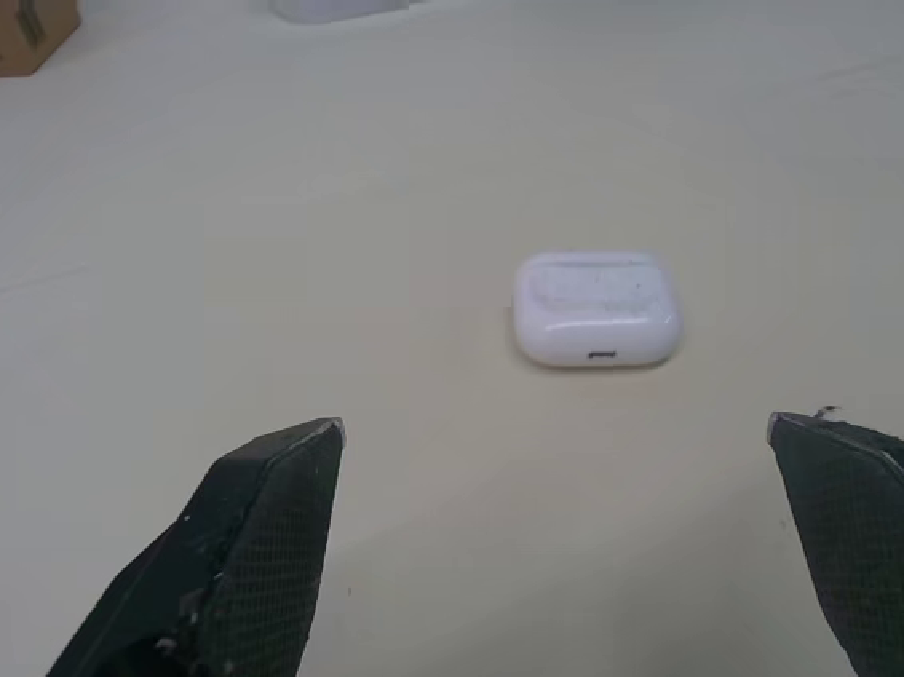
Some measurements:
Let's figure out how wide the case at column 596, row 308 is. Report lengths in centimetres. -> About 5.2 cm.
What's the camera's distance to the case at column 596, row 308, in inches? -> About 7.7 in.
